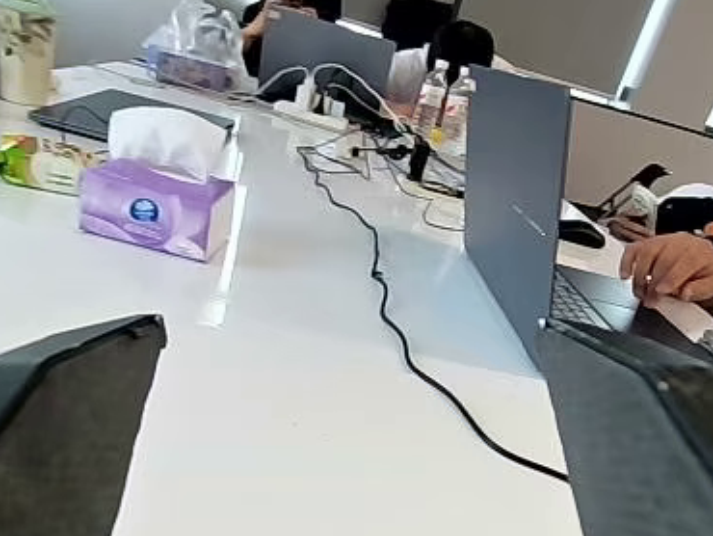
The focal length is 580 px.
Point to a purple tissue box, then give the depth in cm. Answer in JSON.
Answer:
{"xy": [158, 197], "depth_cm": 54.4}

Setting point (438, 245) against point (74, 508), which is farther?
point (438, 245)

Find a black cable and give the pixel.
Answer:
[403,344]

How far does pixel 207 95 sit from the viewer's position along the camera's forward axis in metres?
1.404

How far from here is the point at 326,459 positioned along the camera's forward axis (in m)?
0.343

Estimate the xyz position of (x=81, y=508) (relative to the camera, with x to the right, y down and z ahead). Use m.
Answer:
(-0.035, 0.031, 0.073)

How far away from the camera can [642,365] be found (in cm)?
6.9

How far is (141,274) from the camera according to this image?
0.511m

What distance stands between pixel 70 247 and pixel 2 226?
0.066 m

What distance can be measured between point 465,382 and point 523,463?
0.305ft

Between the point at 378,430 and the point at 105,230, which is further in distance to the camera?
the point at 105,230

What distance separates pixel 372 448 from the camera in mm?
364

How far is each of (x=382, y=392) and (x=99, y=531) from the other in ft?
1.162

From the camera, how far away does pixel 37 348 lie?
74mm

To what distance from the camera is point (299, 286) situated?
560 millimetres

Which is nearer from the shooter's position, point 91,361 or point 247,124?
point 91,361

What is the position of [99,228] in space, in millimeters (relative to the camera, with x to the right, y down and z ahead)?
(-242, -36, 560)

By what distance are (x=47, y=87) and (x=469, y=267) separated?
2.298ft

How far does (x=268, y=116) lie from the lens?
1.348m
